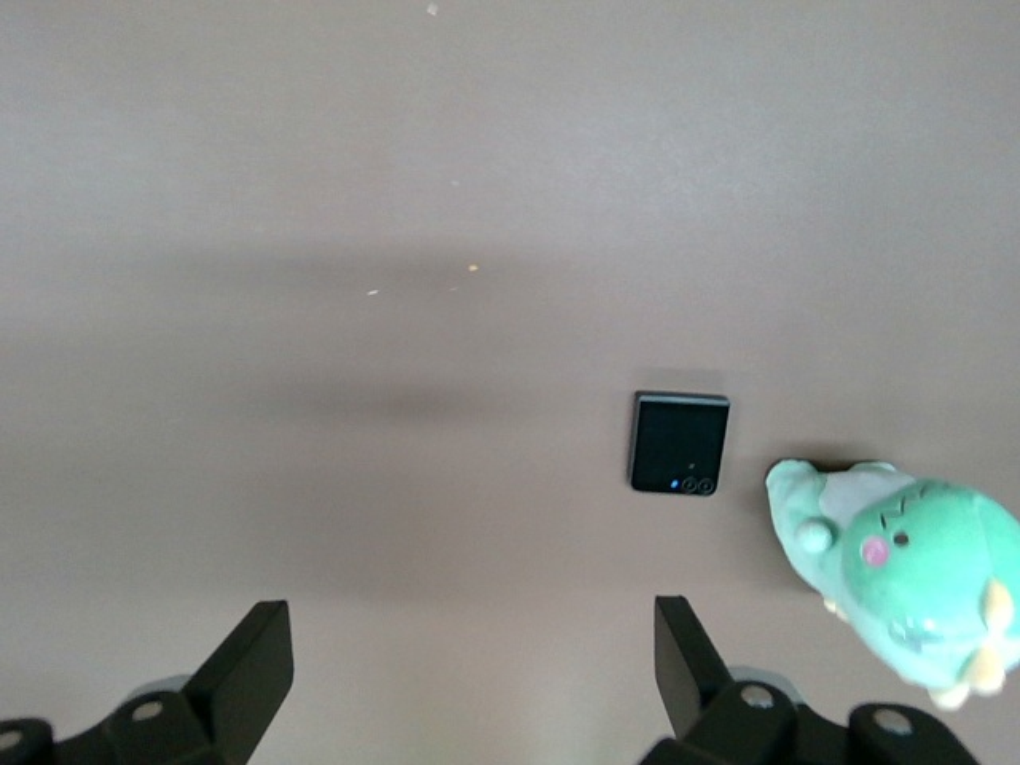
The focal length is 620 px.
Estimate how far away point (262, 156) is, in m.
0.458
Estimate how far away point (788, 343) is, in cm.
47.7
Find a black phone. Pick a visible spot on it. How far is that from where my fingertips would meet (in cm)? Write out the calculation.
Where the fingertips would meet: pixel (473, 609), depth: about 16.4 cm
Black phone: pixel (678, 437), depth: about 49.4 cm
Ahead = object depth - fingertip depth = 49.4 - 16.4 = 33.0 cm
Right of the fingertips: about 14.2 cm
Down from the fingertips: about -1.8 cm
Distance = sqrt(ahead^2 + right^2 + down^2) = sqrt(33.0^2 + 14.2^2 + (-1.8)^2) = 36.0 cm
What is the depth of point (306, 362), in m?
0.499
